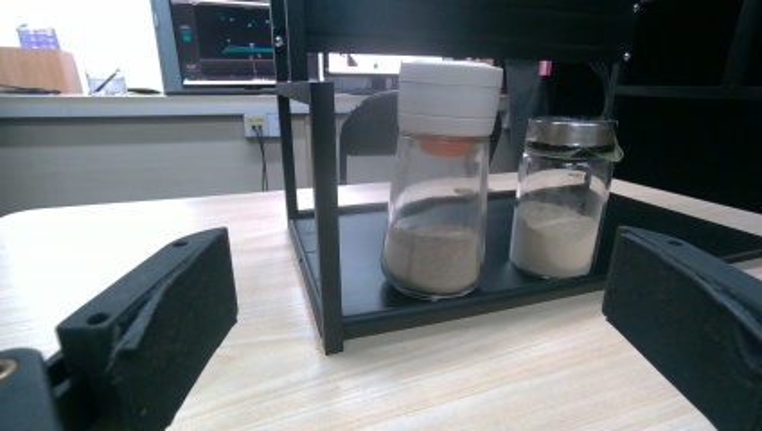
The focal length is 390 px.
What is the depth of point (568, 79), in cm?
161.7
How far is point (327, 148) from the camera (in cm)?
20.5
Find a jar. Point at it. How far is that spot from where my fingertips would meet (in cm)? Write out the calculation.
Where the fingertips would meet: at (414, 243), depth ≈ 11.4 cm
Jar: at (572, 151), depth ≈ 29.5 cm
Forward = object depth - fingertip depth = 29.5 - 11.4 = 18.1 cm
Right of the fingertips ≈ 13.5 cm
Down from the fingertips ≈ -5.7 cm
Total distance = √(forward² + right² + down²) = √(18.1² + 13.5² + (-5.7)²) = 23.3 cm
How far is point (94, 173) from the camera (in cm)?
143.2
